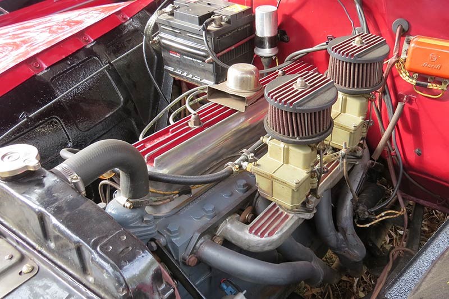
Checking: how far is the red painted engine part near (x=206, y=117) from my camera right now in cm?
132

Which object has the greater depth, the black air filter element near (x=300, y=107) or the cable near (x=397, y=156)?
cable

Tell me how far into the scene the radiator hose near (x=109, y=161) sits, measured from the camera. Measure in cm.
101

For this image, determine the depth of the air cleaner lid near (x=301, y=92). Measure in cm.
109

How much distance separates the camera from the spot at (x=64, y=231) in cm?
92

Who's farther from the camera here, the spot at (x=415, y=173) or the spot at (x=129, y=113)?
spot at (x=129, y=113)

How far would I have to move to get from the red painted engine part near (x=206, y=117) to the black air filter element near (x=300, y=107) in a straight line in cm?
31

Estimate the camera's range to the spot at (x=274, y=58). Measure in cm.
157

